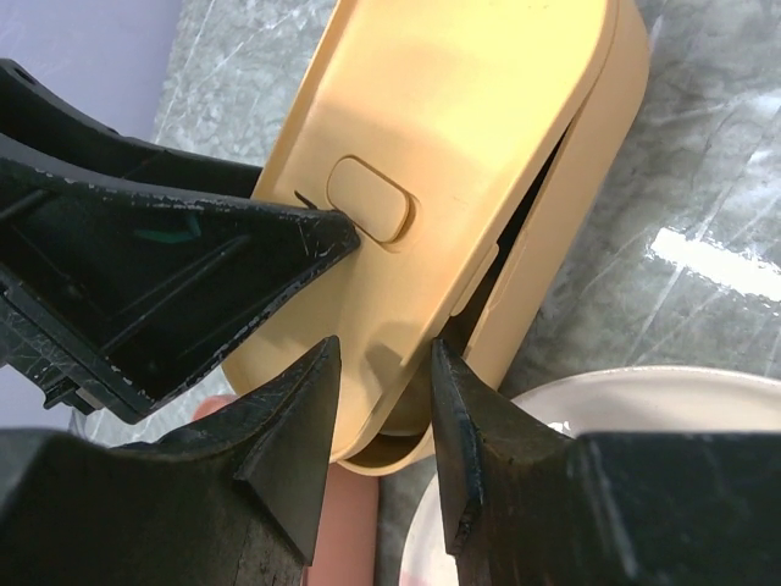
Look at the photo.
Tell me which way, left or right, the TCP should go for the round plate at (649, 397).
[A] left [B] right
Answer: B
